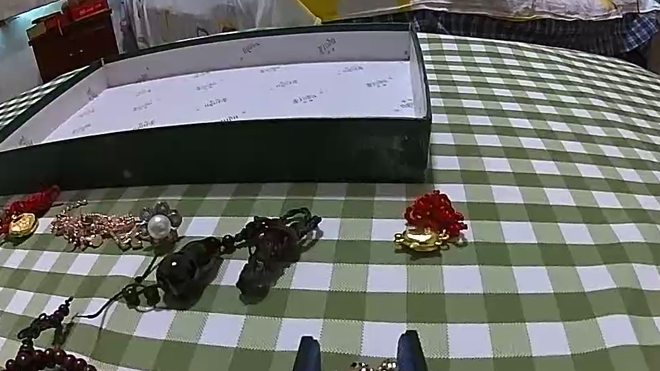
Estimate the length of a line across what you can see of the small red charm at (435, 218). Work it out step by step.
Physical span ≈ 2.3 cm
Opposite edges: (416, 198), (455, 238)
Span in pixels = √((455 − 416)² + (238 − 198)²) = 56 px
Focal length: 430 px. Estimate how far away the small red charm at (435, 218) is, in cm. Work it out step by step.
Distance = focal length × physical span ÷ span in pixels = 430 × 2.3 ÷ 56 = 17.7 cm
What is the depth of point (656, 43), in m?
1.18
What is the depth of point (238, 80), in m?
0.34
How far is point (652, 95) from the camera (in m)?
0.33
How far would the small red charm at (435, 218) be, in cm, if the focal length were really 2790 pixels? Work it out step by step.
Distance = focal length × physical span ÷ span in pixels = 2790 × 2.3 ÷ 56 = 114.6 cm
